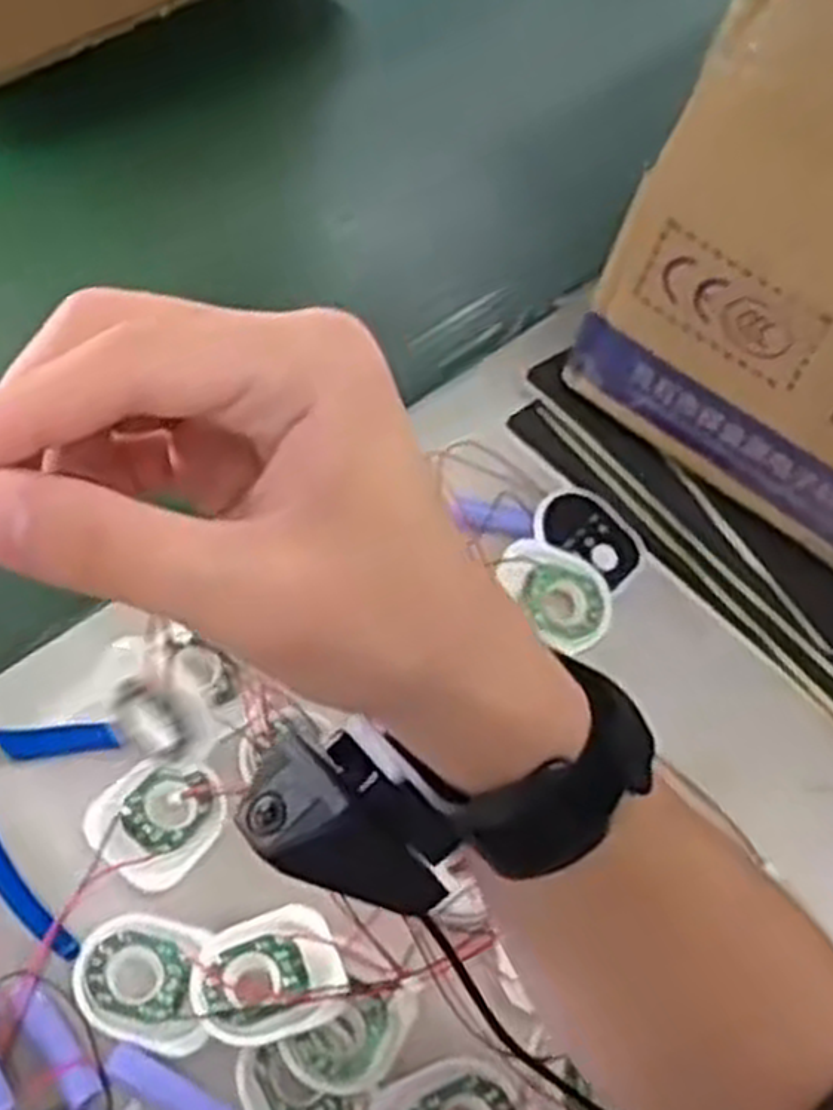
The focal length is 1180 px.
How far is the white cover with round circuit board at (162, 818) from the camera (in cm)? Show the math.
Edge pixels: (109, 866), (208, 768)
Actual size ≈ 5.9 cm
Size in pixels = √((208 - 109)² + (866 - 768)²) = 139 px
Distance from the camera = focal length · actual size / size in pixels = 1180 · 5.9 / 139 = 50.1 cm
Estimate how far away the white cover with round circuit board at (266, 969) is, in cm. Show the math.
Edge pixels: (193, 1009), (339, 952)
Actual size ≈ 6.1 cm
Size in pixels = √((339 - 193)² + (1009 - 952)²) = 157 px
Distance from the camera = focal length · actual size / size in pixels = 1180 · 6.1 / 157 = 45.8 cm
